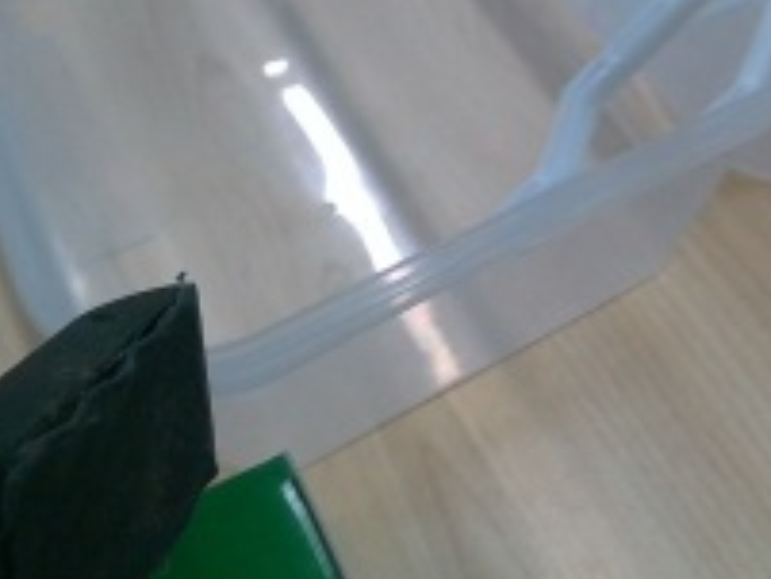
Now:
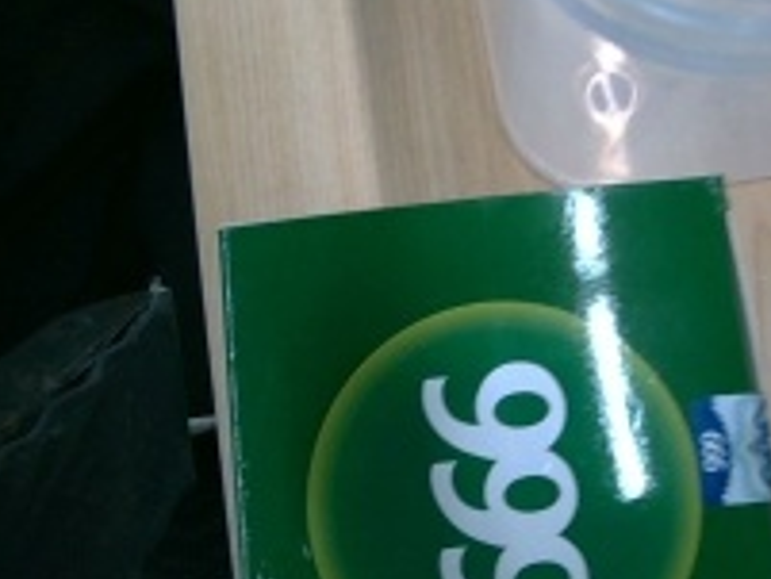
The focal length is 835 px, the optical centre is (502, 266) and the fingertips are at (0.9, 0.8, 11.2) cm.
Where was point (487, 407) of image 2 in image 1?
out of view
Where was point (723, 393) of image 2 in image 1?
out of view
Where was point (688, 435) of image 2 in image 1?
out of view
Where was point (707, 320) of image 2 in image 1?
[297, 563]
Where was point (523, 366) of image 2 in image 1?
out of view
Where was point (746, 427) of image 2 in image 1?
out of view
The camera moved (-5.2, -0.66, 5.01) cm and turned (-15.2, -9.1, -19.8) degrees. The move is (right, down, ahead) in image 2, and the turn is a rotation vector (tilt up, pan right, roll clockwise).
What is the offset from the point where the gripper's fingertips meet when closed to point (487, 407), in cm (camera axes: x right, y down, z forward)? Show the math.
Match in image 1: out of view, so can't triangulate
Depth: about 11.6 cm
Right of the camera = (x - centre x) * depth / focal length = (487 - 502) * 11.6 / 835 = -0.2 cm
Down from the camera = (y - centre y) * depth / focal length = (407 - 266) * 11.6 / 835 = 2.0 cm
Offset = (right, down, depth) - fingertips = (-0.2, 2.0, 11.6) - (0.9, 0.8, 11.2) = (-1.1, 1.2, 0.4) cm
Between the fingers? maybe
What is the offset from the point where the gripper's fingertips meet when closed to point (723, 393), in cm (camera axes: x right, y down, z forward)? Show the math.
Match in image 1: out of view, so can't triangulate
Depth: about 11.9 cm
Right of the camera = (x - centre x) * depth / focal length = (723 - 502) * 11.9 / 835 = 3.1 cm
Down from the camera = (y - centre y) * depth / focal length = (393 - 266) * 11.9 / 835 = 1.8 cm
Offset = (right, down, depth) - fingertips = (3.1, 1.8, 11.9) - (0.9, 0.8, 11.2) = (2.2, 1.0, 0.7) cm
Between the fingers? maybe
